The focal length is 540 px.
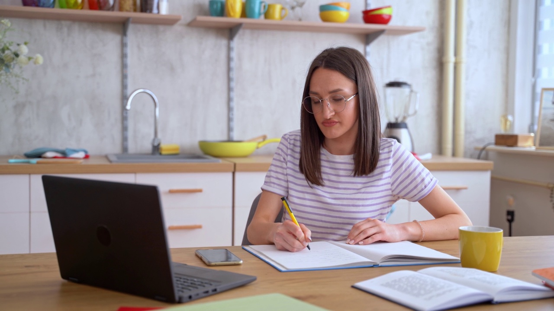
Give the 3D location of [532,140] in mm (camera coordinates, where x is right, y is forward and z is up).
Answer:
(1542, 3268, 93)

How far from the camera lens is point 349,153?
170cm

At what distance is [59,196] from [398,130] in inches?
95.9

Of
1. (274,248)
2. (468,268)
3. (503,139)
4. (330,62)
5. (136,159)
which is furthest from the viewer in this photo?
(503,139)

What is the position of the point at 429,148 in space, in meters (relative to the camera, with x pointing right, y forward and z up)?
(1.01, 3.59, 0.04)

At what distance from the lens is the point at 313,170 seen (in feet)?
5.46

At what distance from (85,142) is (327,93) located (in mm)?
1918

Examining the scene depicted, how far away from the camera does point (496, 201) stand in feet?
11.3

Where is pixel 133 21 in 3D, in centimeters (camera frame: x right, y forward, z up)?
(-81, 308, 76)

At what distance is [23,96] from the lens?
297 cm

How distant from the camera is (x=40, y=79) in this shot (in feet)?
9.84

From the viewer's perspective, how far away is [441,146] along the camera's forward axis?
357cm

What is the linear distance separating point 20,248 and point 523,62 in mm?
3160

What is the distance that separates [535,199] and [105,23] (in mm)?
2661

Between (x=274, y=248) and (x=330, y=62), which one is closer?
(x=274, y=248)

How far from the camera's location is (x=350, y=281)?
1.03 meters

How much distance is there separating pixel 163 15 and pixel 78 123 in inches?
31.1

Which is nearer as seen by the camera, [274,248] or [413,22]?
[274,248]

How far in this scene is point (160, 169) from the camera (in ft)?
8.46

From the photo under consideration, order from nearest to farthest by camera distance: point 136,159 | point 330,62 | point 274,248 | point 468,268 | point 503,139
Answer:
point 468,268 < point 274,248 < point 330,62 < point 136,159 < point 503,139

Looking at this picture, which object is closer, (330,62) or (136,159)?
(330,62)

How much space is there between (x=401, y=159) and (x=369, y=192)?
0.14 metres

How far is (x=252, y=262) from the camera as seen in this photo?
1161 mm
